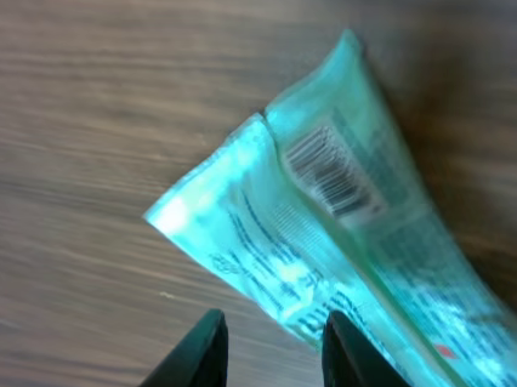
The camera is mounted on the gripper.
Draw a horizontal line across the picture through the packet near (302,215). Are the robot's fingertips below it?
yes
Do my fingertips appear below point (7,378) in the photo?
no
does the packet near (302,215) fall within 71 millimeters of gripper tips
yes
